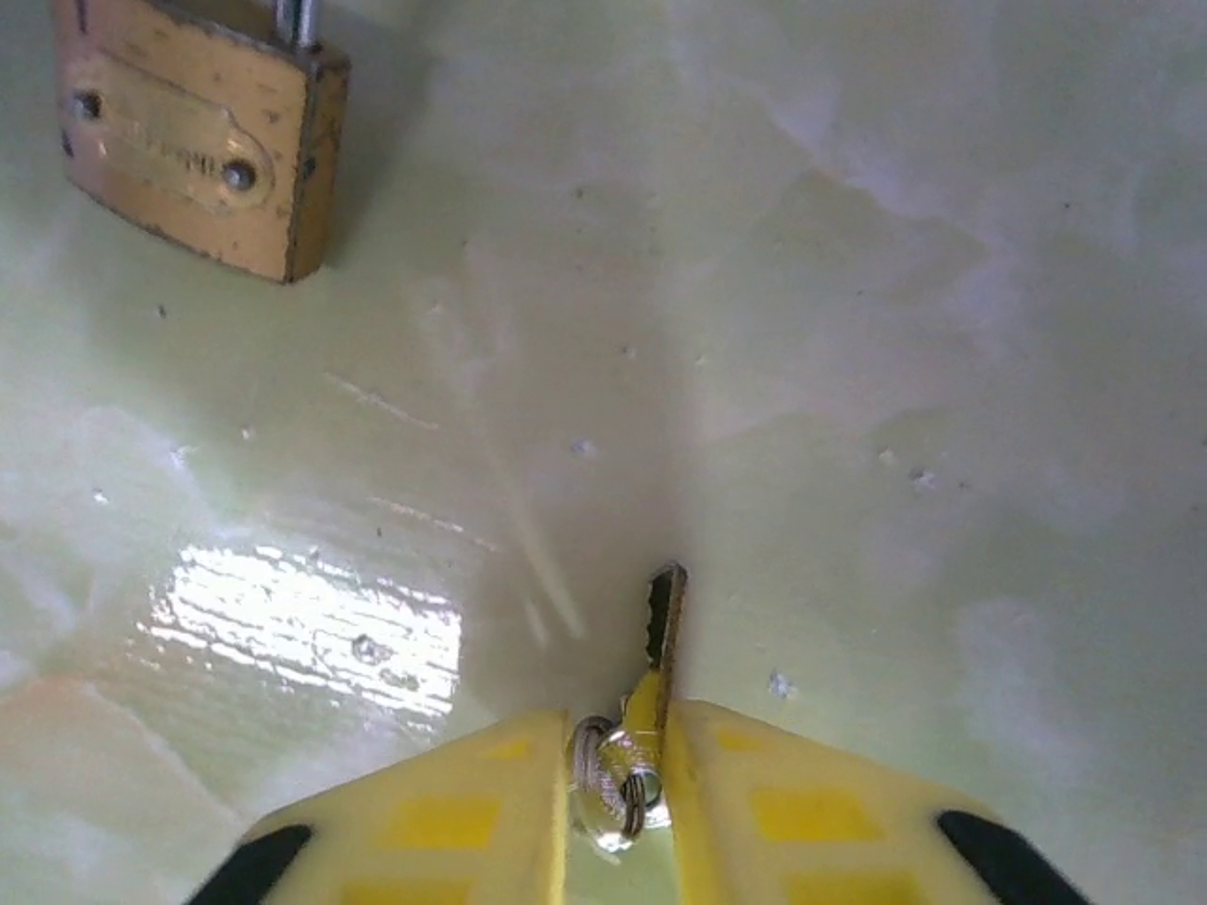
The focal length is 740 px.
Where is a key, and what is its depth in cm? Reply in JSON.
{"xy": [661, 611], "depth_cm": 9.4}
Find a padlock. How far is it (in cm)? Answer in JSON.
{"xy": [198, 142], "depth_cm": 7.6}
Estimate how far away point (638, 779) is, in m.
0.09
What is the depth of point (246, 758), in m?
0.10
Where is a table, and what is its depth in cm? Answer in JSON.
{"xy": [906, 283], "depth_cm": 8.9}
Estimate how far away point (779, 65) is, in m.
0.09
